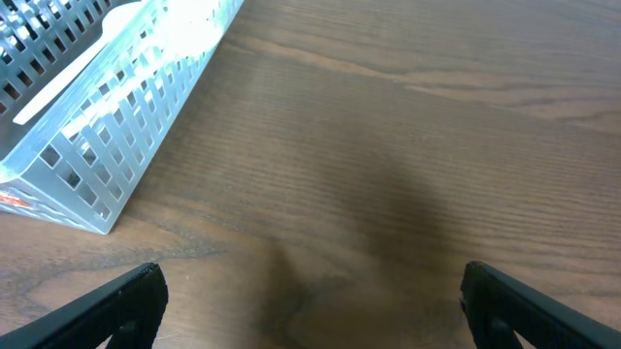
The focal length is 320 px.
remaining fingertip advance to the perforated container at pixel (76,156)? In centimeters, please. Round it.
6 cm
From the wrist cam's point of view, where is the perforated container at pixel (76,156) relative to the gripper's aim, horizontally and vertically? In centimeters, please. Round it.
11 cm to the left, then 2 cm up
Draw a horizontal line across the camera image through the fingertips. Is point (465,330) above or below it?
below
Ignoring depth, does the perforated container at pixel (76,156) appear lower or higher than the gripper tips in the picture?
higher
